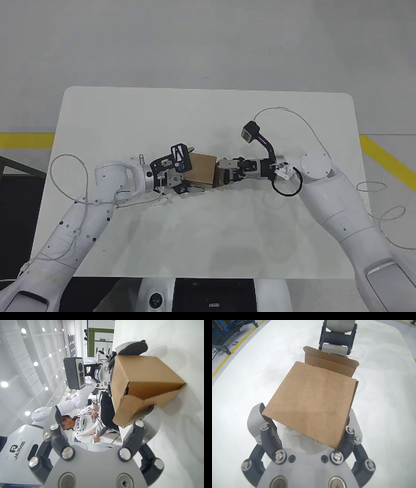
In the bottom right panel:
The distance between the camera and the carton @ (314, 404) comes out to eight centimetres.
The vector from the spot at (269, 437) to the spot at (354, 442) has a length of eight centimetres.
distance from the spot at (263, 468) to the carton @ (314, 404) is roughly eight centimetres
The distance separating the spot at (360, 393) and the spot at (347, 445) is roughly fifteen centimetres.
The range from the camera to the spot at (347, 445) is seven centimetres.
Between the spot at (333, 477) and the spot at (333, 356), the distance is twelve centimetres.
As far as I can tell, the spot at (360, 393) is seventeen centimetres from the camera.
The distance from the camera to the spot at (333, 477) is five centimetres.
